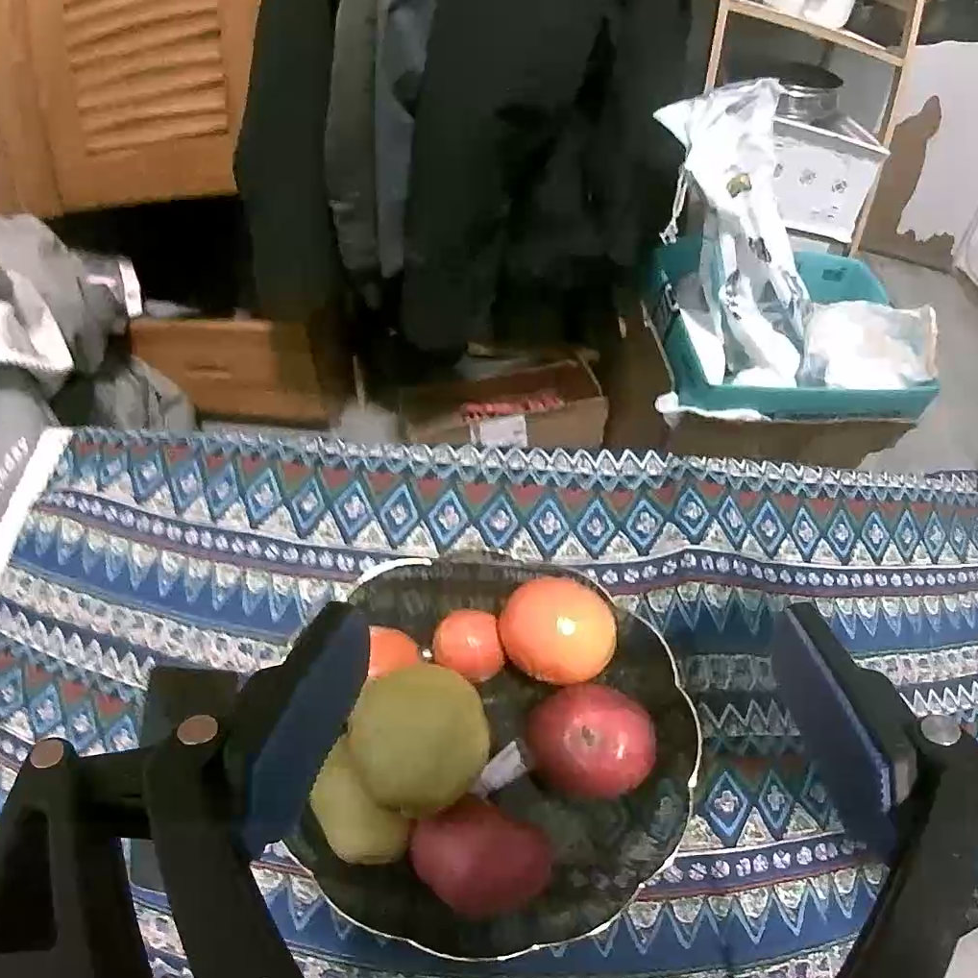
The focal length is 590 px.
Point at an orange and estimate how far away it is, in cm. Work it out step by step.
Position in the image: (557, 625)
Endpoints: (499, 631), (615, 631)
Size in pixels = 615 − 499 = 116 px
Real size ≈ 6.5 cm
Depth = focal length × real size ÷ size in pixels = 590 × 6.5 ÷ 116 = 33.1 cm
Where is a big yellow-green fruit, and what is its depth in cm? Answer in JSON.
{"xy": [418, 730], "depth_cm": 23.2}
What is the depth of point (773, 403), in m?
0.597
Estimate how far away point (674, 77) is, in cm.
52.7
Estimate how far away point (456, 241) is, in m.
0.528
